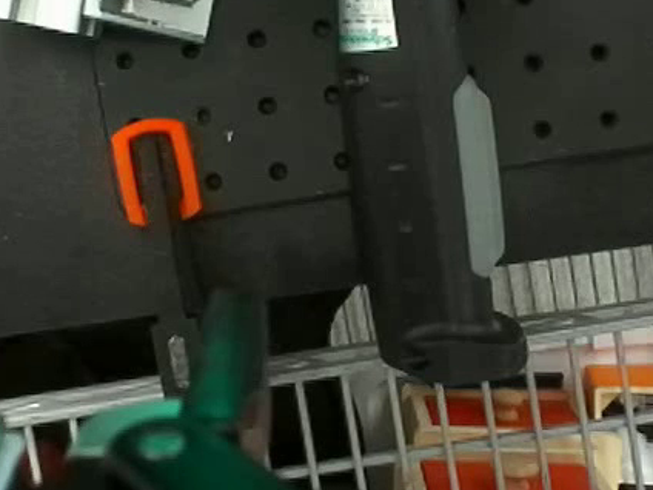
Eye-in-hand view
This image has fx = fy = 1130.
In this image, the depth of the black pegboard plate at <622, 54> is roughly 17 inches.
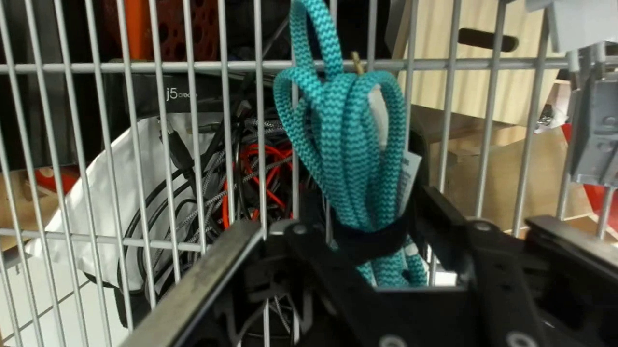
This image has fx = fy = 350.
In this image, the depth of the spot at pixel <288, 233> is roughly 5 inches.
